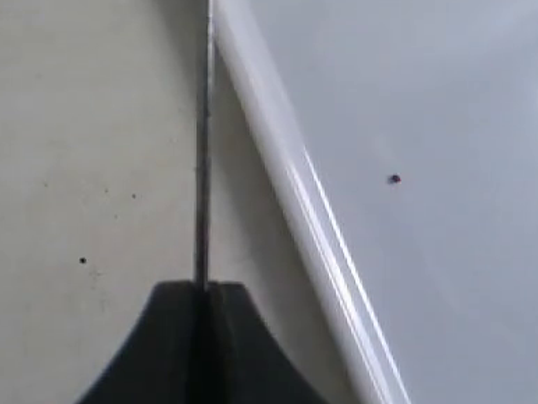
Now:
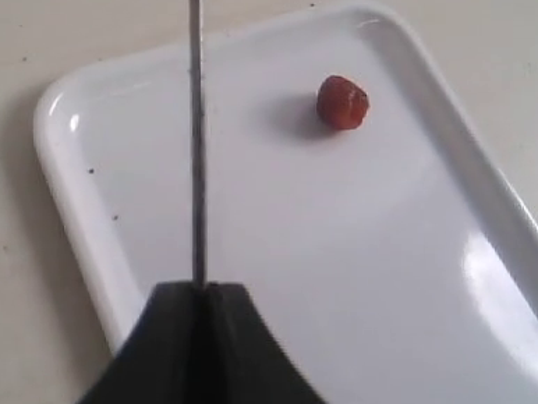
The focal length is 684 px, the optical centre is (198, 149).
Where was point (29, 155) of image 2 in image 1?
out of view
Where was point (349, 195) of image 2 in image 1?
out of view
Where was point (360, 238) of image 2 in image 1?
[500, 8]
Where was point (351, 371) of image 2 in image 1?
[482, 139]
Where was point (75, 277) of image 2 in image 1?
[196, 21]
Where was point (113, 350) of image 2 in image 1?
[237, 93]
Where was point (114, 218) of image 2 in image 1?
out of view
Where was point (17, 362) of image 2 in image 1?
[138, 98]
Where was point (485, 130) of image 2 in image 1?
out of view
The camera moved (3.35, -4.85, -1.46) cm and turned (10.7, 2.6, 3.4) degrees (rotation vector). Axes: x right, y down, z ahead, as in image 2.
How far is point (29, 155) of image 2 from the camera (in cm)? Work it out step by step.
Match in image 1: out of view, so can't triangulate
Depth ≈ 28.2 cm
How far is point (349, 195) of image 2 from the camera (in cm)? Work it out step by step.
Match in image 1: out of view, so can't triangulate
Depth ≈ 30.4 cm
